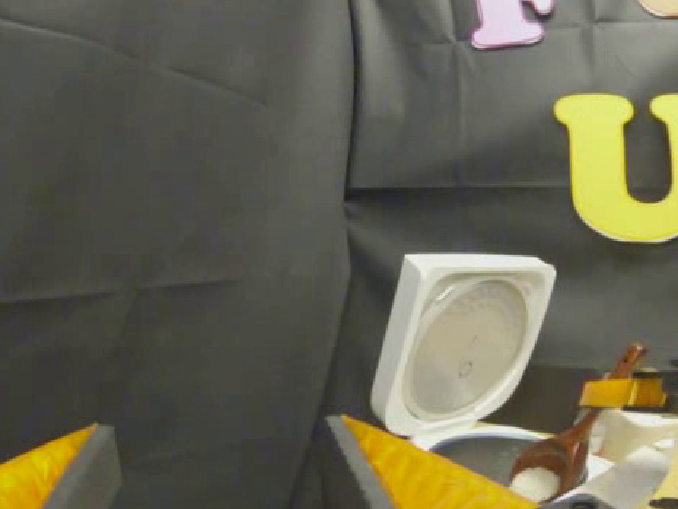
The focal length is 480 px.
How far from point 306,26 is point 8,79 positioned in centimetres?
84.1

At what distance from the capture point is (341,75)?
122.3cm

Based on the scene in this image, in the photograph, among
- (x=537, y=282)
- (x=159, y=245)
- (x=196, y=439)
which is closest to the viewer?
(x=537, y=282)

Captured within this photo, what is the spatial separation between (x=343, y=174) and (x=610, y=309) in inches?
30.25

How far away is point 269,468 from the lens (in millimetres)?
1020

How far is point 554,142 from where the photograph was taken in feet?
3.025

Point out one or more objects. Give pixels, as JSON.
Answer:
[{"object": "spoon", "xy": [566, 452]}]

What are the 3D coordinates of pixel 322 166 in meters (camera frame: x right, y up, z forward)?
(-0.035, 0.244, 1.134)

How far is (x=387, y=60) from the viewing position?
3.924ft

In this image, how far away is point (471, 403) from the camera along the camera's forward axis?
64.7 cm

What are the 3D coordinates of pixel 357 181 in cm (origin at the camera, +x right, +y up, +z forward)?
(5.4, 21.4, 121.1)

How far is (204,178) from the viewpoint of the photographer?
30.78 inches

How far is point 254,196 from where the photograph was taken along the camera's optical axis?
907 mm

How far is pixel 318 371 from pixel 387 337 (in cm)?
64.5

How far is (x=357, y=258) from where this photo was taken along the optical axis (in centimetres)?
118.3

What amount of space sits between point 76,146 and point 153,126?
0.156 m

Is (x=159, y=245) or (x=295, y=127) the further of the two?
(x=295, y=127)
